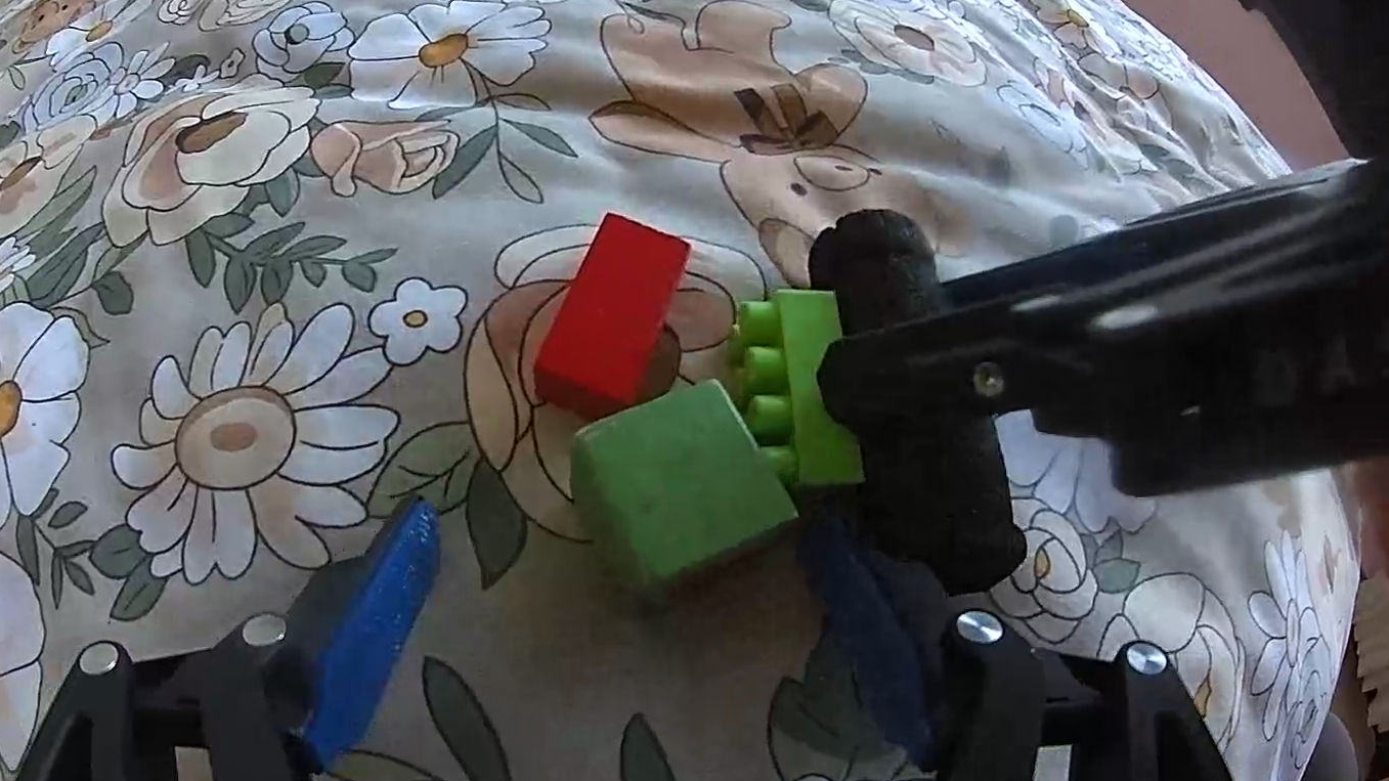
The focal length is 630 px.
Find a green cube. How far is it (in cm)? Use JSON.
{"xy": [675, 488], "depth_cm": 10.0}
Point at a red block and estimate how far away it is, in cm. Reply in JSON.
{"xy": [607, 327], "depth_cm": 12.2}
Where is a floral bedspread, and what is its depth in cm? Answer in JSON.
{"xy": [198, 234], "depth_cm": 15.5}
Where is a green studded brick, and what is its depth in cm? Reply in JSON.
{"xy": [783, 336], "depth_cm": 12.1}
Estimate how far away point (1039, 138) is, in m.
0.208
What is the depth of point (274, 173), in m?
0.172
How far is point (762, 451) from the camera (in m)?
0.105
